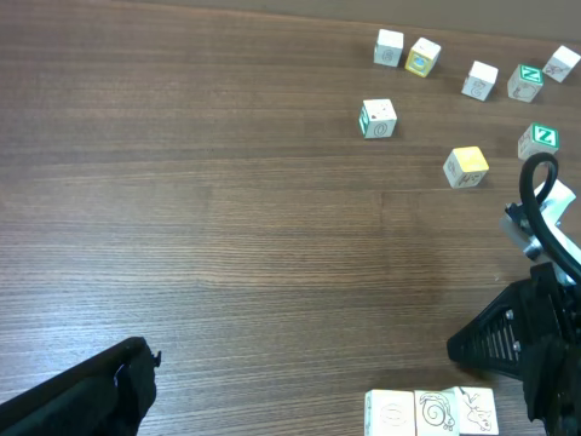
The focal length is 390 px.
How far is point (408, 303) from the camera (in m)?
0.341
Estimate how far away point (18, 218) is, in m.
0.328
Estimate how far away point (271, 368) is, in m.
0.299
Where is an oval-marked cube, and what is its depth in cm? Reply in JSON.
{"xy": [466, 167], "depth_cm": 39.0}
